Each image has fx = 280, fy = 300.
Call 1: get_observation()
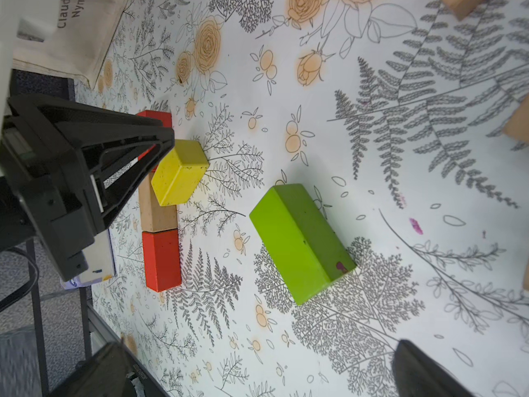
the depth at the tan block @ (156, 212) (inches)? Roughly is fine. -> 12 inches
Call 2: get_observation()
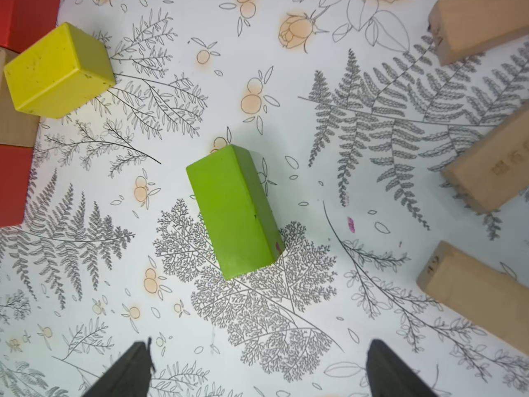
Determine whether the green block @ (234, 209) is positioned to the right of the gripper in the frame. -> no
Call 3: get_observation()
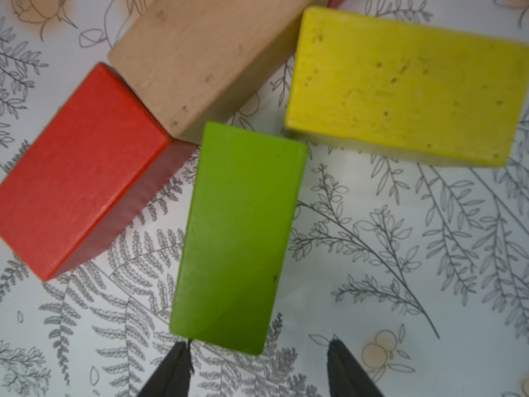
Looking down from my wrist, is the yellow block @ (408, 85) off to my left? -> no
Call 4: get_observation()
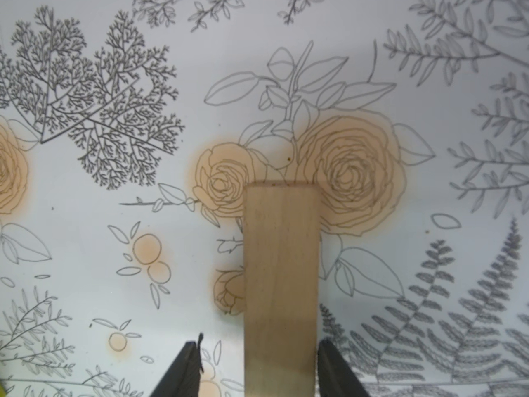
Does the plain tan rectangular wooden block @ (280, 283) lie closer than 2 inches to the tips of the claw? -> yes
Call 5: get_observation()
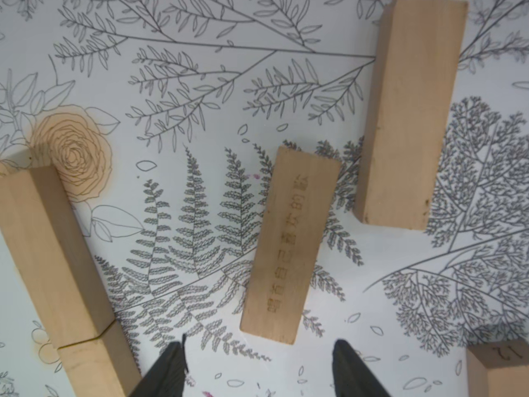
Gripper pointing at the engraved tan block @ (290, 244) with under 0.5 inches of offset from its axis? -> no
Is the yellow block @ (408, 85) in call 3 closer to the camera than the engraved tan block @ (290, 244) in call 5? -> yes
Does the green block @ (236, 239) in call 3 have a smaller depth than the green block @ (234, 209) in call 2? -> yes
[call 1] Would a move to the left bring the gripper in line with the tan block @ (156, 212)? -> yes
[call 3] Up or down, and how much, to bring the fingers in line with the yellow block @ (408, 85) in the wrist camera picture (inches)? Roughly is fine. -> up by 3 inches
